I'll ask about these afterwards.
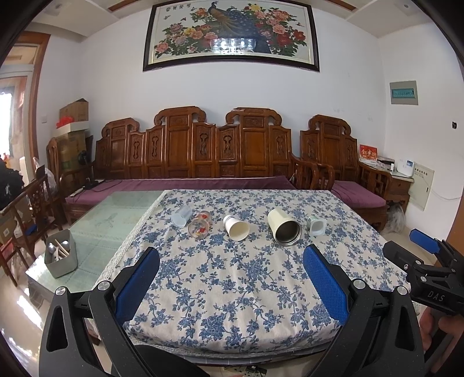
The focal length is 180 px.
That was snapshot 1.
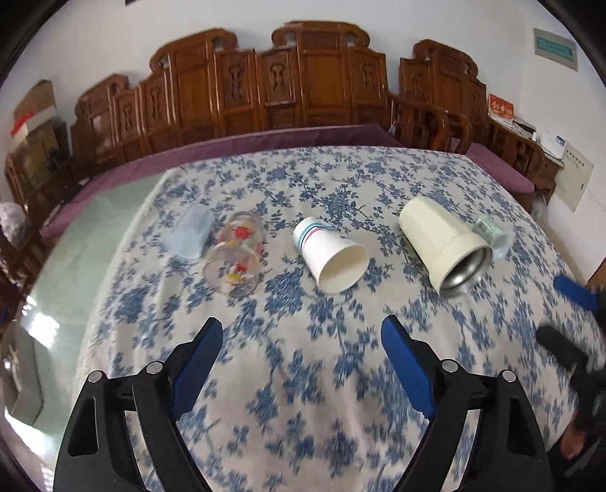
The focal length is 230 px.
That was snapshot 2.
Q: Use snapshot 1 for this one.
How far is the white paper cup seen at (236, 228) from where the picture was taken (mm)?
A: about 560 mm
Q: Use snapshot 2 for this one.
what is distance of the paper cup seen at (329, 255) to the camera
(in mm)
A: about 242 mm
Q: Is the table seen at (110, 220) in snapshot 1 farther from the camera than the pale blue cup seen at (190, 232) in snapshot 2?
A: yes
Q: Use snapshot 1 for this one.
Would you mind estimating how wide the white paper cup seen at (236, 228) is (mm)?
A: about 90 mm
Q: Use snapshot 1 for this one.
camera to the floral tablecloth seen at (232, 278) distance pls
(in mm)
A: about 417 mm
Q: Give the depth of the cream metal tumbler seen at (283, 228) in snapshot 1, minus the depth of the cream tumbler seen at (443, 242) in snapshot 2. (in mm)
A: 318 mm
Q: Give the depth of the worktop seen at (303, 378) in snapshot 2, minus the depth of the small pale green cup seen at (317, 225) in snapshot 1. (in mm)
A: -360 mm
